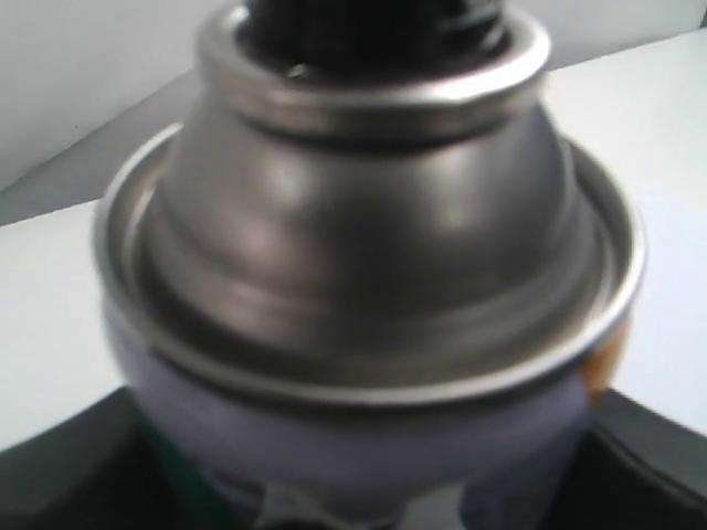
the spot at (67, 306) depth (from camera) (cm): 35
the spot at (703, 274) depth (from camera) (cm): 39
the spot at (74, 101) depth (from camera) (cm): 46
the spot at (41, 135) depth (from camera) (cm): 46
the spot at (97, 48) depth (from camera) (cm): 45
